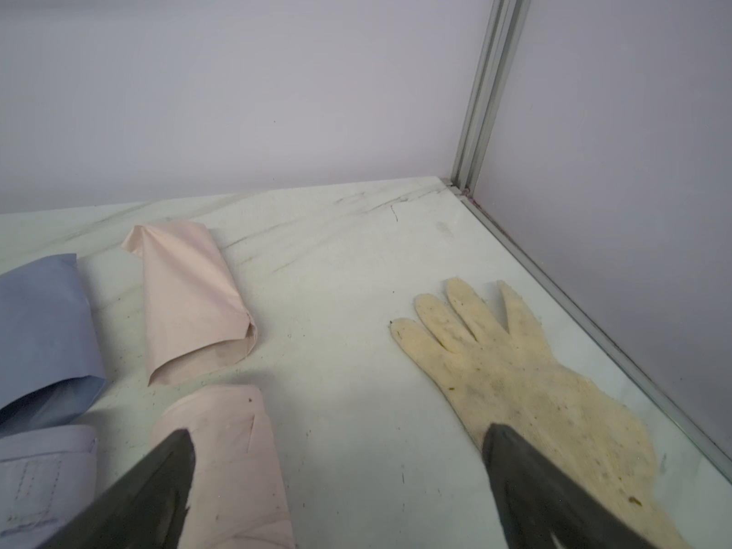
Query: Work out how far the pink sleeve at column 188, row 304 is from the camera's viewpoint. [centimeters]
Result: 24.0 centimetres
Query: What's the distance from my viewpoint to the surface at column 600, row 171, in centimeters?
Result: 31.3 centimetres
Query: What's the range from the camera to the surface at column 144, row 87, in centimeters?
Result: 34.9 centimetres
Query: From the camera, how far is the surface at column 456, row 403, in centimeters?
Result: 22.7 centimetres
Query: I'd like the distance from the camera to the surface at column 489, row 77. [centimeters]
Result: 43.1 centimetres
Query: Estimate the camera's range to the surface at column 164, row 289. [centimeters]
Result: 24.9 centimetres
